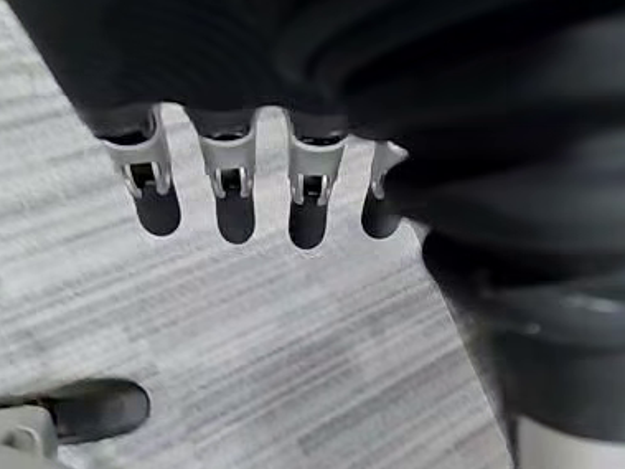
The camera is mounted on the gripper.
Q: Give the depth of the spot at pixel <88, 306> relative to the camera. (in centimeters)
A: 60.1 centimeters
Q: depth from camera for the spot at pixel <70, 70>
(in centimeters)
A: 8.2 centimeters
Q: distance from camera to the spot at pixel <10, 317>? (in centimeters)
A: 56.8 centimeters
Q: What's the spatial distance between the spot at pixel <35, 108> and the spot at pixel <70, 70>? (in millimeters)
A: 636 millimeters
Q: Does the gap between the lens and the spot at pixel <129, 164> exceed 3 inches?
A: yes
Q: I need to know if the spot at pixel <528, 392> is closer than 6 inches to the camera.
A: yes
